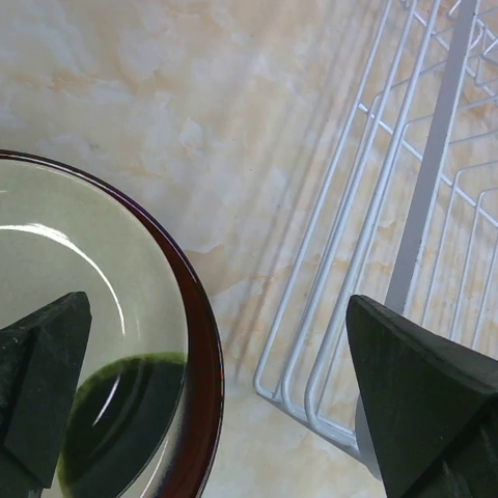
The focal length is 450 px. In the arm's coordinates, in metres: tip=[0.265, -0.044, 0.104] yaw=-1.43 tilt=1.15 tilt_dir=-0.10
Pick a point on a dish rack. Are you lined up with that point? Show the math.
Dish rack: pixel (490, 145)
Going straight down, the gripper lands at: (146, 319)
Offset right in the image: about 0.326 m
Offset up in the image: about 0.167 m
Image right, in the arm's axes = (cos(yaw), sin(yaw)) = (cos(-1.43), sin(-1.43)) = (0.140, -0.990)
Image up, in the arm's axes = (-sin(yaw), cos(yaw)) = (0.990, 0.140)
Move = offset right * image right + offset up * image up = 0.326 * (0.140, -0.990) + 0.167 * (0.990, 0.140) = (0.211, -0.299) m
Target = tip + move = (0.265, -0.044) + (0.211, -0.299) = (0.476, -0.343) m
Length of the move = sqrt(0.211^2 + (-0.299)^2) = 0.366 m
Lined up (within 0.02 m)? 0.366 >= 0.02, so no
